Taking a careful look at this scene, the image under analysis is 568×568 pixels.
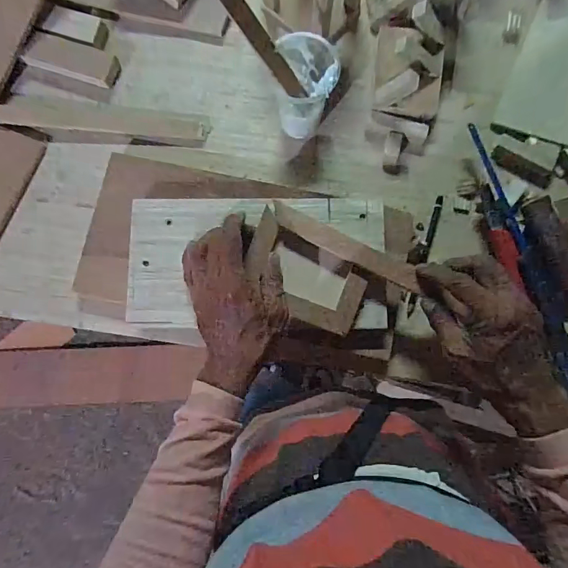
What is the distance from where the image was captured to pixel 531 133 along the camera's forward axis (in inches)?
18.15

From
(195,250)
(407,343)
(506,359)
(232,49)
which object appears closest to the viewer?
(506,359)

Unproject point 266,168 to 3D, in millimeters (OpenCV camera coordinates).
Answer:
(-21, -134, 466)

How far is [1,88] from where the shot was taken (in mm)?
478

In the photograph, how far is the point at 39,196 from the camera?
0.461 meters

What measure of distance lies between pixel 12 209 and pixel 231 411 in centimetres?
35.2

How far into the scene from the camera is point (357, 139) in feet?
1.513

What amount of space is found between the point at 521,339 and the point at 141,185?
40.5cm

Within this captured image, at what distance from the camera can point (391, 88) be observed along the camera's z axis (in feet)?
1.425

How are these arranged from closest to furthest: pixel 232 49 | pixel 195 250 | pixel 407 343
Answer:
1. pixel 195 250
2. pixel 407 343
3. pixel 232 49

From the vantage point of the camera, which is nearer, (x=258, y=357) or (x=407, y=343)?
(x=258, y=357)

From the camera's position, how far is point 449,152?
469 millimetres

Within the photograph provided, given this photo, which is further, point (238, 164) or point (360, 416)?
point (238, 164)

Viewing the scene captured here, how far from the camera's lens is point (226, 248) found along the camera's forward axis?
360 mm

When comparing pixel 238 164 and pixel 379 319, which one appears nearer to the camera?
pixel 379 319

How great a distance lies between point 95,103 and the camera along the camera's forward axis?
474 millimetres

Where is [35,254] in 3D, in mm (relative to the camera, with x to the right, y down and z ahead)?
(-285, -34, 458)

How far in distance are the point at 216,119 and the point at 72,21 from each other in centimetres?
20.9

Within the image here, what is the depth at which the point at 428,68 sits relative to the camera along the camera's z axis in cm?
44.3

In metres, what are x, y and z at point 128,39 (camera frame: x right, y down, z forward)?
(-0.186, -0.292, 0.479)

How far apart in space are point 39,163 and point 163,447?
0.354m

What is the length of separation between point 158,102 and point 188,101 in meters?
0.036

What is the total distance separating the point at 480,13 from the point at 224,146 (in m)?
0.354
